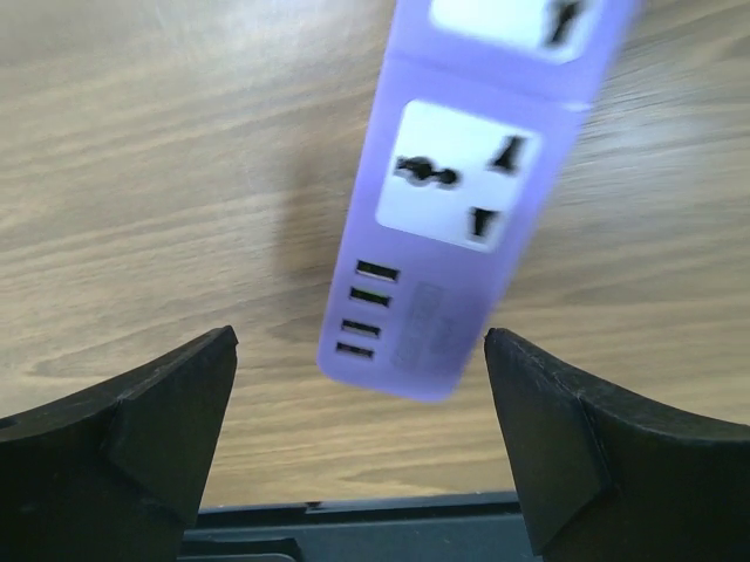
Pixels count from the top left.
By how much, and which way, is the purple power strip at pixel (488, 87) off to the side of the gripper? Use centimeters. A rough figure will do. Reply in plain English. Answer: Looks like 3 cm right.
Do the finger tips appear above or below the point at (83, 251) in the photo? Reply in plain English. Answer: The finger tips appear below the point at (83, 251) in the photo.
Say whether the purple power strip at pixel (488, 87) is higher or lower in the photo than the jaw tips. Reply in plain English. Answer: The purple power strip at pixel (488, 87) is higher in the photo.
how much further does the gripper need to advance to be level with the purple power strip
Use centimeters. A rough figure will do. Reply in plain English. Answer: That'd be 2 cm.
